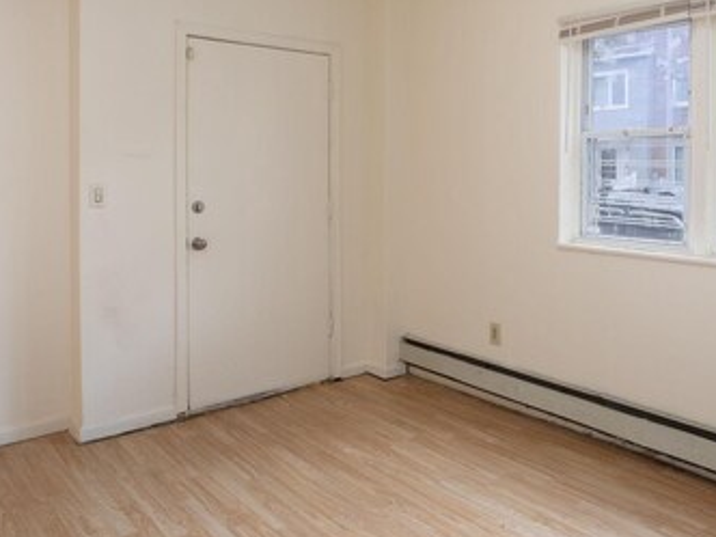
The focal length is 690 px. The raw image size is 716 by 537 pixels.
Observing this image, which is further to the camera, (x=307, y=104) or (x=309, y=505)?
(x=307, y=104)

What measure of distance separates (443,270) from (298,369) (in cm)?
106

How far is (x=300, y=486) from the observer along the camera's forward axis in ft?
9.97

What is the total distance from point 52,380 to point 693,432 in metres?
3.07

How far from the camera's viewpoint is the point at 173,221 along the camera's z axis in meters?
3.79

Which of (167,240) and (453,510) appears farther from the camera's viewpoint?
(167,240)

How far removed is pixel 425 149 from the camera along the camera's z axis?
4.19m

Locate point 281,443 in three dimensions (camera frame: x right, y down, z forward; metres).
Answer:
(-0.35, 0.84, 3.52)

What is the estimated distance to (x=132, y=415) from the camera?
12.4 ft

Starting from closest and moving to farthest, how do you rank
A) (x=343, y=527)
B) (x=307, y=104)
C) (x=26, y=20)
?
1. (x=343, y=527)
2. (x=26, y=20)
3. (x=307, y=104)

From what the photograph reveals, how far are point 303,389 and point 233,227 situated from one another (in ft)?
3.51

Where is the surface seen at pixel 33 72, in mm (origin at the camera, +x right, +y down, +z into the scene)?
(-1532, -956, 3527)

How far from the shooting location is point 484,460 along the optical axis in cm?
319

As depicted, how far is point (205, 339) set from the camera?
156 inches

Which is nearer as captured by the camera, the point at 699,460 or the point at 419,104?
the point at 699,460

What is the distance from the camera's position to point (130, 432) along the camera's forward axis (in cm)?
375

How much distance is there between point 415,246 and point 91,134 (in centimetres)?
188

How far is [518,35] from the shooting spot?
3479mm

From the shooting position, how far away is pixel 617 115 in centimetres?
317

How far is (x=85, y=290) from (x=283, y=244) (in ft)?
3.51

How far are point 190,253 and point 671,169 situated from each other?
2.50 metres

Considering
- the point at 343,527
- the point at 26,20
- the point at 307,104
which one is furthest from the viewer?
the point at 307,104

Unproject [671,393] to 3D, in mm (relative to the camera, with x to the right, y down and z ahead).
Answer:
(1391, 555, 2932)
